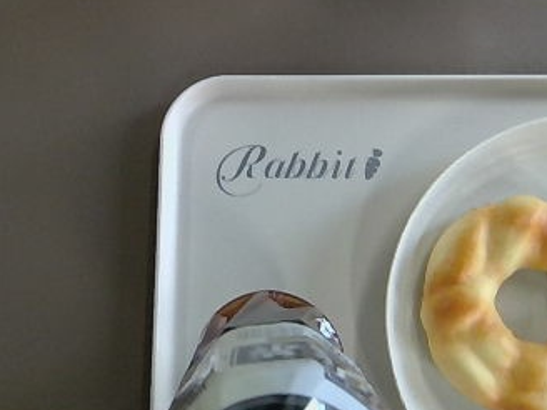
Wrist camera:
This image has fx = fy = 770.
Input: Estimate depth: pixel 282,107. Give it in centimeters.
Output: 42.2cm
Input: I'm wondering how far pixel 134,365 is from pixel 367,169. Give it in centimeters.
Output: 16.1cm
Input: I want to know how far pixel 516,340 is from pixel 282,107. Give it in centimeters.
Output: 16.5cm
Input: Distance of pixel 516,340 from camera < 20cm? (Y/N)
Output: N
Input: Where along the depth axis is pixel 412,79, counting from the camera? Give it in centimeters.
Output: 42.0cm
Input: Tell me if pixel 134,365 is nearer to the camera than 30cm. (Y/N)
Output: N
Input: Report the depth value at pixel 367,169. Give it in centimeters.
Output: 41.7cm
